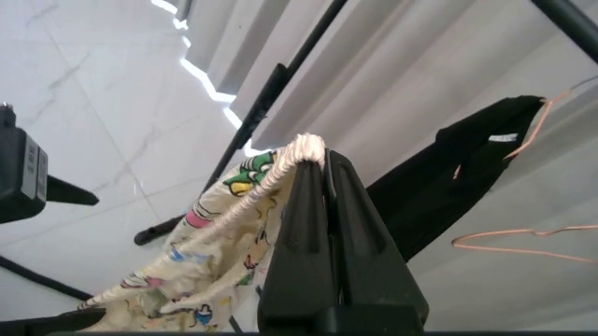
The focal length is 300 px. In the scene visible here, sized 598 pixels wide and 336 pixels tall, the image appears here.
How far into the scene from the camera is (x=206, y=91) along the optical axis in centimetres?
151.7

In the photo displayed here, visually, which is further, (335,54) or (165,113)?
(165,113)

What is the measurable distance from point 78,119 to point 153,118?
0.270m

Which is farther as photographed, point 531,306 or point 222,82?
point 222,82

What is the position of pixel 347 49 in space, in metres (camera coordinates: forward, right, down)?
(1.064, 0.174, -0.417)

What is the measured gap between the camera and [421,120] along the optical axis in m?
0.950

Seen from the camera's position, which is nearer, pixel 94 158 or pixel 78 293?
pixel 78 293

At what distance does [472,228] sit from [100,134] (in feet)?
4.374

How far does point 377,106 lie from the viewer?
3.408ft

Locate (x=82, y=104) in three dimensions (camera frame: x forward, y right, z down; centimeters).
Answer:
(114.7, -82.7, -24.6)

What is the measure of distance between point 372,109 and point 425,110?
18.3cm

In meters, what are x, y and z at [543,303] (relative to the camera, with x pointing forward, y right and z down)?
(0.859, 0.709, 0.393)

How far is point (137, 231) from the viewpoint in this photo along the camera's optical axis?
101.1cm

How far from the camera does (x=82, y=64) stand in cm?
124.0

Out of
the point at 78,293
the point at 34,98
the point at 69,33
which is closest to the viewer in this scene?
the point at 78,293

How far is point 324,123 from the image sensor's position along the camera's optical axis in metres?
1.194

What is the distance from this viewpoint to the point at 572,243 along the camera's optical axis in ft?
2.547

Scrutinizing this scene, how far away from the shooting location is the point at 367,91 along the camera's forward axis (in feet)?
3.421

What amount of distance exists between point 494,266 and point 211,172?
1.075 metres

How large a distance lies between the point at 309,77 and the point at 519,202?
0.800 metres

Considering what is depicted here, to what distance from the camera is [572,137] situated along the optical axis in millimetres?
730

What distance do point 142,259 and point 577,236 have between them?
4.102 ft

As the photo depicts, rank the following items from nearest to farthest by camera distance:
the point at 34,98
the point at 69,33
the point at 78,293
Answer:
the point at 78,293 < the point at 34,98 < the point at 69,33
